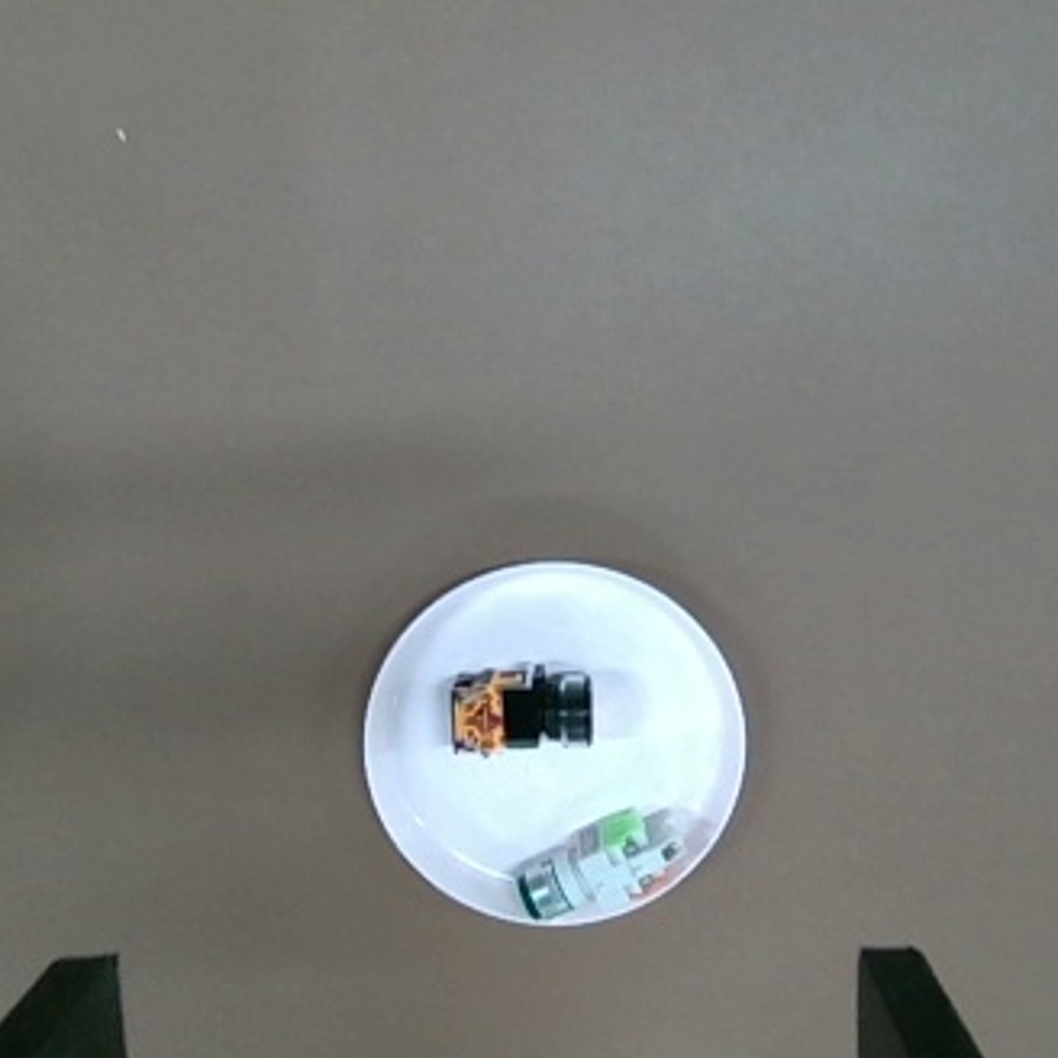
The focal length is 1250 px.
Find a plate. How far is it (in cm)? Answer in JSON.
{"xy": [469, 814], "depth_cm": 62.4}
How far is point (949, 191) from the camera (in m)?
0.578
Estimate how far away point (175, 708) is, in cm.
61.9
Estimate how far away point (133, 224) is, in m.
0.578
